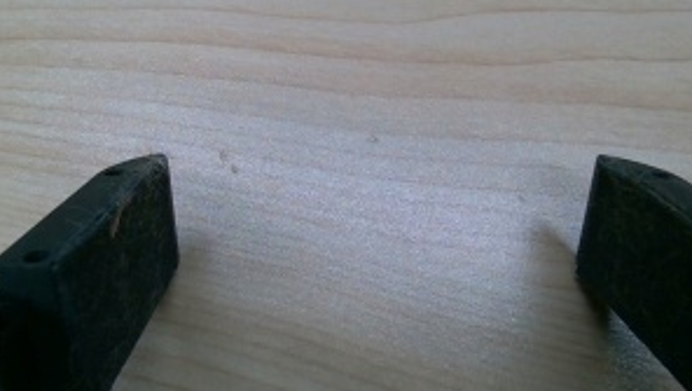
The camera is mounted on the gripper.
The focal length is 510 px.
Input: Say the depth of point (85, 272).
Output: Maybe 0.061 m.
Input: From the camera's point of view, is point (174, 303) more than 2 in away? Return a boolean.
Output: True
